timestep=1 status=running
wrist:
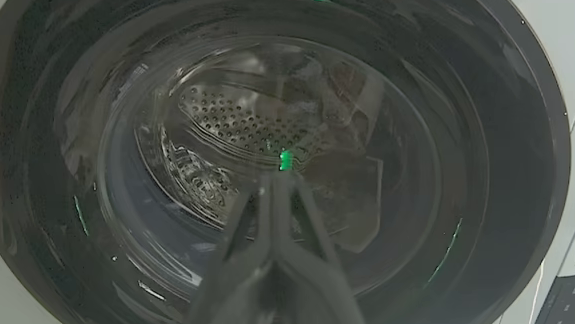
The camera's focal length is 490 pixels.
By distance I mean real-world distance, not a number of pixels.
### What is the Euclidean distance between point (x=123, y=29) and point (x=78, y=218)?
Roughly 19.7 cm

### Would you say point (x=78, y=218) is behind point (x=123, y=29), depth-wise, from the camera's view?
Yep

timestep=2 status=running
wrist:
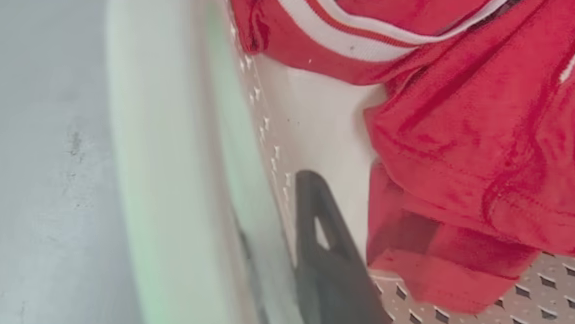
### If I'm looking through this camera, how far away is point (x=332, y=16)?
Roughly 23.5 cm

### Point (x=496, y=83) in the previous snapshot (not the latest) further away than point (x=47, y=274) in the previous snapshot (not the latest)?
Nope

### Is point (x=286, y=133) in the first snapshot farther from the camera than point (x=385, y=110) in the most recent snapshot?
Yep

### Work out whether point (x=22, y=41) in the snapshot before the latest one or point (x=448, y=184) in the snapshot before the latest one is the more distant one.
Point (x=448, y=184) in the snapshot before the latest one

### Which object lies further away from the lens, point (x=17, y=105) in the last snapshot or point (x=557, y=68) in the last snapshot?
Point (x=17, y=105) in the last snapshot

